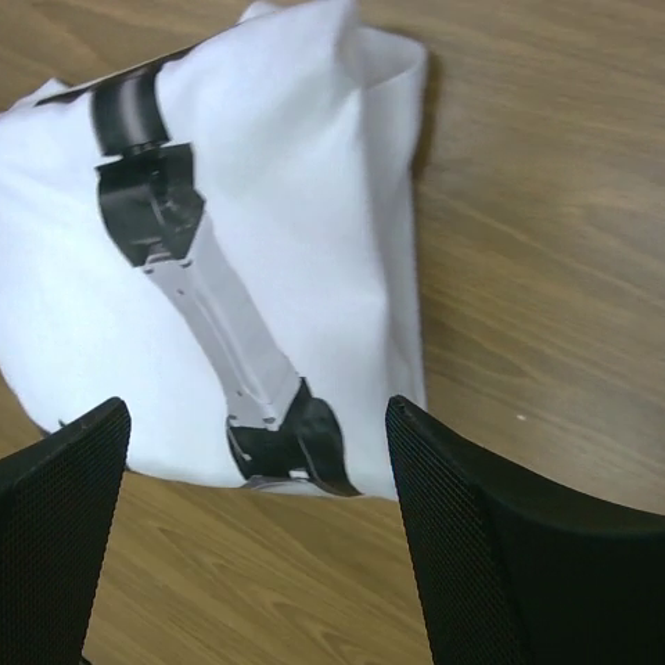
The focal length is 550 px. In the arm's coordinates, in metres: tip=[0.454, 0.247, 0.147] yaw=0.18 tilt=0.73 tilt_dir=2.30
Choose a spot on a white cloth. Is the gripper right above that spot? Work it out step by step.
White cloth: pixel (295, 104)
Where the gripper would land: (346, 334)
Error right in the image ≈ -0.019 m
Error up in the image ≈ 0.088 m
Image right, in the arm's axes = (cos(yaw), sin(yaw)) = (cos(0.18), sin(0.18)) = (0.984, 0.179)
Image up, in the arm's axes = (-sin(yaw), cos(yaw)) = (-0.179, 0.984)
Move = error right × image right + error up × image up = -0.019 × (0.984, 0.179) + 0.088 × (-0.179, 0.984) = (-0.034, 0.083) m
Target = tip + move = (0.454, 0.247) + (-0.034, 0.083) = (0.420, 0.330) m
Distance to move = √((-0.034)² + 0.083²) = 0.090 m
Lined up (within 0.02 m)? 0.090 ≥ 0.02, so no
